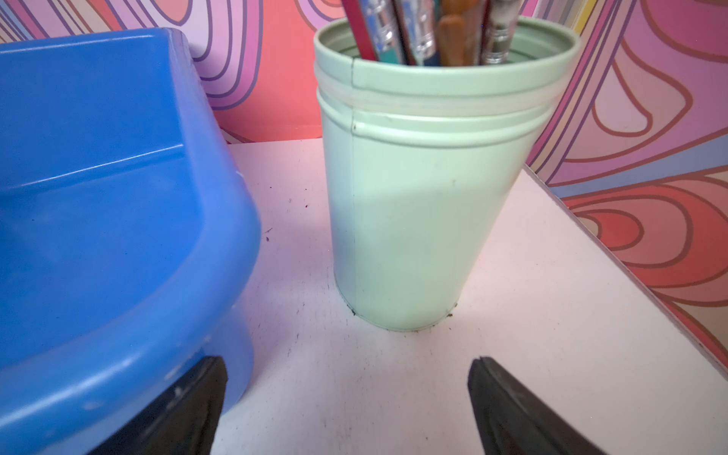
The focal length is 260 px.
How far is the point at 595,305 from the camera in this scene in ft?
0.633

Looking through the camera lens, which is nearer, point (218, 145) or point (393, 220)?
point (218, 145)

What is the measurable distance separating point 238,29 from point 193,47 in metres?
0.065

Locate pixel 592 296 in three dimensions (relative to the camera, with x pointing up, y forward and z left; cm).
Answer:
(-5.0, 19.8, -18.8)

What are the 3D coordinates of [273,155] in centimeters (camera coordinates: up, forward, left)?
(9.1, 34.9, 10.6)

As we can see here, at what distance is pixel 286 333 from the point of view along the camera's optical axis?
0.181m

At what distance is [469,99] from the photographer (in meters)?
0.078

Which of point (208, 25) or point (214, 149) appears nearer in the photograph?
point (214, 149)

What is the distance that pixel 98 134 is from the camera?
317 mm

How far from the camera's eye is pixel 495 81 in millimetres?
75

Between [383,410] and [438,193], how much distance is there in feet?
0.405

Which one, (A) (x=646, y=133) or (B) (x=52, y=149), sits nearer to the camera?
(A) (x=646, y=133)

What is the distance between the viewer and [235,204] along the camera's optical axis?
75mm

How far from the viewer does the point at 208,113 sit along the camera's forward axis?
0.117 metres

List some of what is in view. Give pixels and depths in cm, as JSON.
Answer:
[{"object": "storage box", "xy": [118, 197], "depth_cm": 28.9}]

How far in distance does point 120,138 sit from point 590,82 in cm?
58.3

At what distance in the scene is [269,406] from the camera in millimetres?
152

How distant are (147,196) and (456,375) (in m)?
0.345
